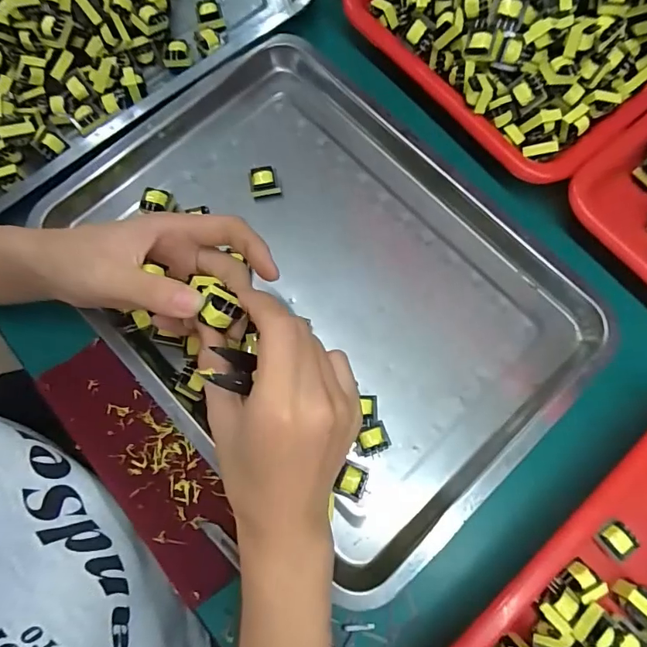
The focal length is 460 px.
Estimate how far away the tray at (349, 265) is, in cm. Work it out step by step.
Edges: (143, 121), (501, 483)
Real size ≈ 40.3 cm
Size in the image = √((501 − 143)² + (483 − 121)²) = 509 px
Depth = focal length × real size / size in the image = 460 × 40.3 / 509 = 36.4 cm
